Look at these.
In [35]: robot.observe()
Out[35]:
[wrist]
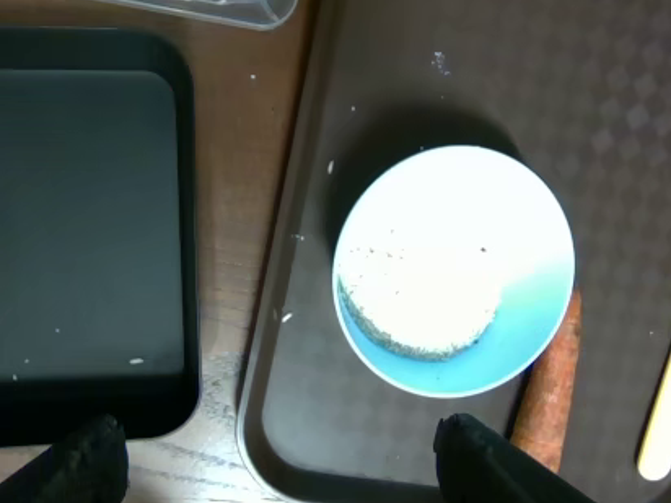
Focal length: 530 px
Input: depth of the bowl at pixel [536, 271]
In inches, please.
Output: 11 inches
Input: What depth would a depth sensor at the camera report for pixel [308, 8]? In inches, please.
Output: 11 inches
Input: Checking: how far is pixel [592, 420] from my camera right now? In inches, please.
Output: 13 inches
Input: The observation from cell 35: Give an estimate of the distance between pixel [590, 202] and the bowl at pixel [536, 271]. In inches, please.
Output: 3 inches
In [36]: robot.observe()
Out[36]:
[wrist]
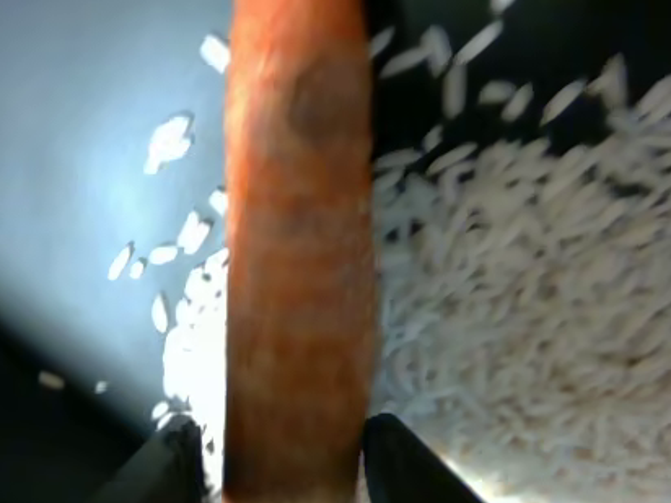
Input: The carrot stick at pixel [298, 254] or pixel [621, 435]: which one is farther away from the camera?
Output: Pixel [621, 435]
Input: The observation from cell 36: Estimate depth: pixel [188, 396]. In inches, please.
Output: 4 inches
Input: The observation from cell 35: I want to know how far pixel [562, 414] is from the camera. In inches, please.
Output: 12 inches
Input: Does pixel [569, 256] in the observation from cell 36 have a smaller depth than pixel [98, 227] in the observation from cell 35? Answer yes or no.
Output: Yes
